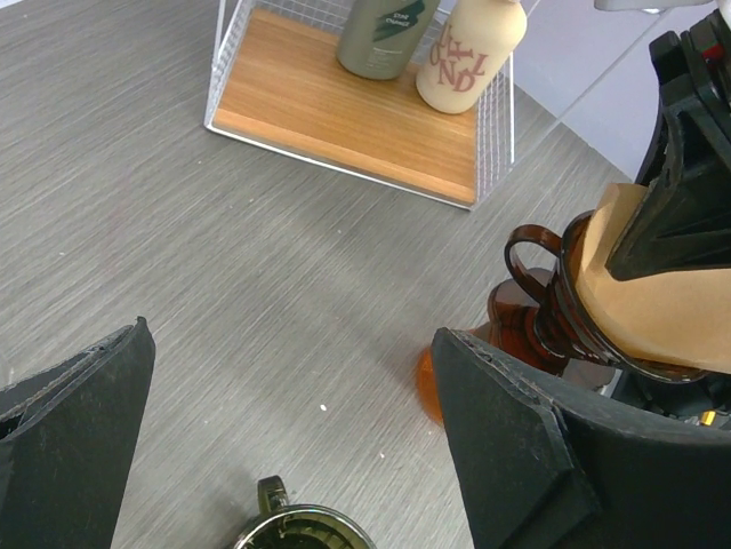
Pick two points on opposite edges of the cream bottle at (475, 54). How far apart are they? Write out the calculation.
True size ≈ 7.3 cm
Opposite edges: (443, 31), (498, 71)
Size in pixels = √((498 − 443)² + (71 − 31)²) = 68 px
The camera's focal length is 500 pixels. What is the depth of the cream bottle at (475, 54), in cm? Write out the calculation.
Distance from the camera = focal length × true size / size in pixels = 500 × 7.3 / 68 = 53.7 cm
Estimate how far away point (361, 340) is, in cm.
44.8
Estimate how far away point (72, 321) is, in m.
0.39
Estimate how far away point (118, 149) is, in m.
0.47
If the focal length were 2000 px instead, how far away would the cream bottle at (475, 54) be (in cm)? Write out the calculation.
Distance from the camera = focal length × true size / size in pixels = 2000 × 7.3 / 68 = 214.7 cm
